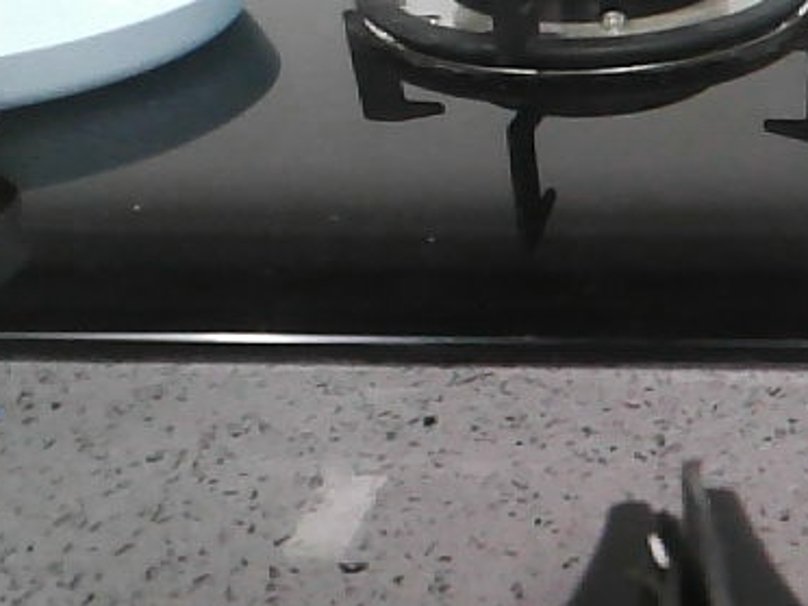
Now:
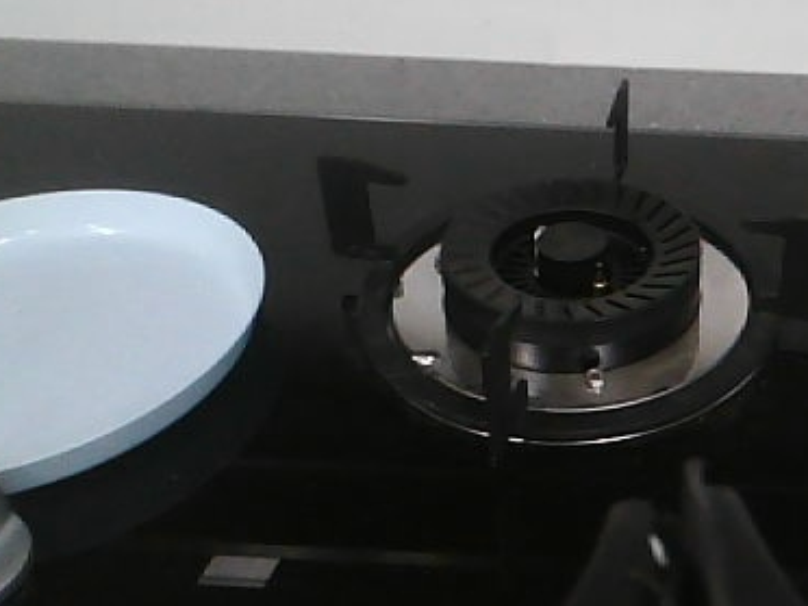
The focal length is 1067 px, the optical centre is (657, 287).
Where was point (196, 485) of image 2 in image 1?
[179, 108]
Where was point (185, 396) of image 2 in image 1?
[167, 21]
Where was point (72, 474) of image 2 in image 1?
[46, 101]
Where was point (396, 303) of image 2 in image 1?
out of view
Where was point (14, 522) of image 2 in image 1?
out of view
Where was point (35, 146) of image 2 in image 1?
out of view
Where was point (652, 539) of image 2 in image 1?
on the gripper
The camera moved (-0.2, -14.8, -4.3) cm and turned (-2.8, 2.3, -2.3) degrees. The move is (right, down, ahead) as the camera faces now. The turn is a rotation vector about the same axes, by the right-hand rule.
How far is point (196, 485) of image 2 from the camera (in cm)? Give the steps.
In image 1: (179, 108)
Lens distortion: small
With the camera's turn undone = (179, 108) rotated by (2.8, -2.3, 2.3) degrees = (130, 29)
Shift in y = 29 - 485 = -456 px
Pixels from centre = 29 - 287 = -258 px
Depth = (focal length * move down - pixels from centre * move ahead) / shift = (1067 * (-14.8) - (-258) * (-4.3)) / (-456) = (-15791.6 - 1109.4) / (-456) = -16901 / (-456) = 37.1 cm
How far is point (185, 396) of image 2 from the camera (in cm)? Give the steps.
In image 1: (167, 21)
Lens distortion: small
With the camera's turn undone = (167, 21) rotated by (2.8, -2.3, 2.3) degrees = (119, -62)
Shift in y = -62 - 396 = -458 px
Pixels from centre = -62 - 287 = -349 px
Depth = (focal length * move down - pixels from centre * move ahead) / shift = (1067 * (-14.8) - (-349) * (-4.3)) / (-458) = (-15791.6 - 1500.7) / (-458) = -17292.3 / (-458) = 37.8 cm
